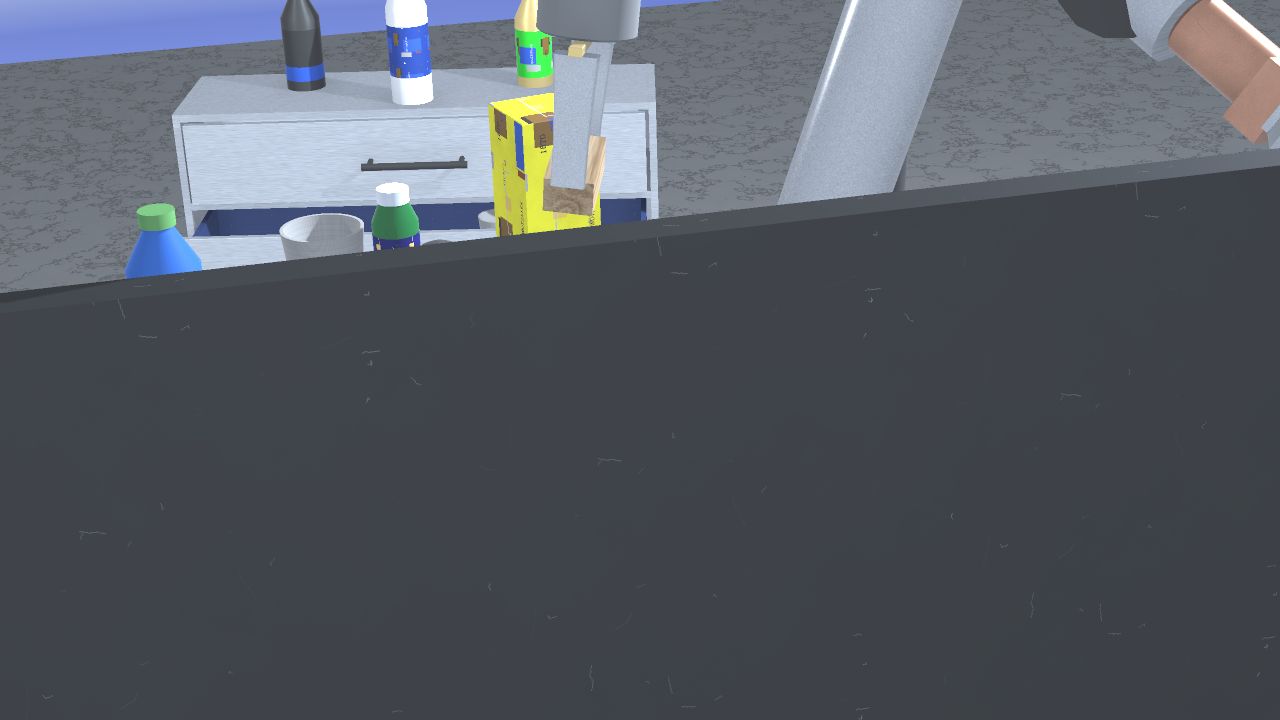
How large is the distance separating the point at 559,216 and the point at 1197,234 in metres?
0.89

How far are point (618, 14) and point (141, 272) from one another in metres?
0.56

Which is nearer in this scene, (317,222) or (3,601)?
(3,601)

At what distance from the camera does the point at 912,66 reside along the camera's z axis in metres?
1.14

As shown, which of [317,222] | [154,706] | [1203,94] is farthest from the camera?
[1203,94]

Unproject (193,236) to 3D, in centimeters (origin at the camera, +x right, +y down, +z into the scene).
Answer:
(-65.6, -18.1, 276.4)

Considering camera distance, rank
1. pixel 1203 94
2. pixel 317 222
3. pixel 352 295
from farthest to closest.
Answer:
1. pixel 1203 94
2. pixel 317 222
3. pixel 352 295

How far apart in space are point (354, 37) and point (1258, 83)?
4939 mm

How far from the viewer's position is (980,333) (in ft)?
2.52

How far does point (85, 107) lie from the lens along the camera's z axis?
17.213 ft

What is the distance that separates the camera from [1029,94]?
16.756 ft

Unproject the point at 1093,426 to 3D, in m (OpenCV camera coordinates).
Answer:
(0.193, 0.028, 0.799)

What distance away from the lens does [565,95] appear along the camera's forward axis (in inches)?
44.98

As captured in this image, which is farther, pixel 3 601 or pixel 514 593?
pixel 514 593

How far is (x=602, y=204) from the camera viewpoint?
2.89m

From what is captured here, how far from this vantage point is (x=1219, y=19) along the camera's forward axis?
3.976 ft

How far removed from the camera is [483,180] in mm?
2764

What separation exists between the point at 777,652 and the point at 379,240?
3.309ft

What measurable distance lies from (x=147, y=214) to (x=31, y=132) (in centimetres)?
376.3

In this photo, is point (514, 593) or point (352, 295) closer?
point (352, 295)

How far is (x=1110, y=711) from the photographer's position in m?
0.86

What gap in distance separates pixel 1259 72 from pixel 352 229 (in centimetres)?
81.8

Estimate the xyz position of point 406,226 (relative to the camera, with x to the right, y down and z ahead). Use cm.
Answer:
(-21.5, -12.3, 173.3)
